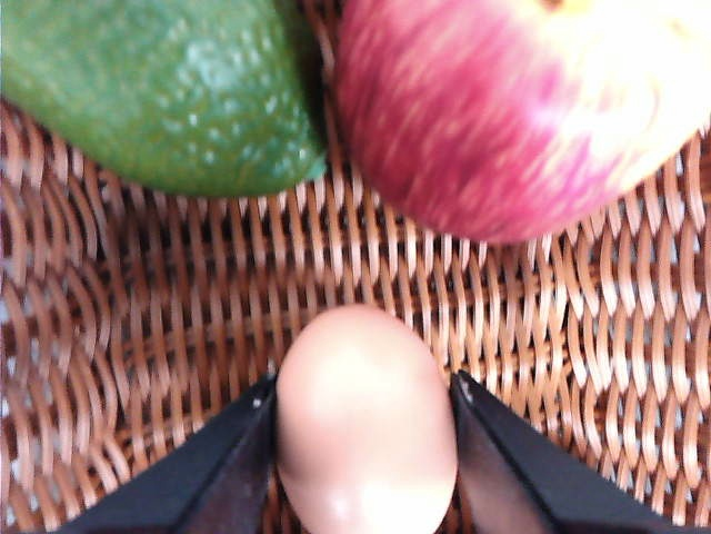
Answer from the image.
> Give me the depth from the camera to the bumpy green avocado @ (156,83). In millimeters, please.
85 mm
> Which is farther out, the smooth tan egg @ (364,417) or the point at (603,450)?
the point at (603,450)
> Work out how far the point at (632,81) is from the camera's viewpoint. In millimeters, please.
74 mm
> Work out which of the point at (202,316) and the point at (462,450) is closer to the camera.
the point at (462,450)
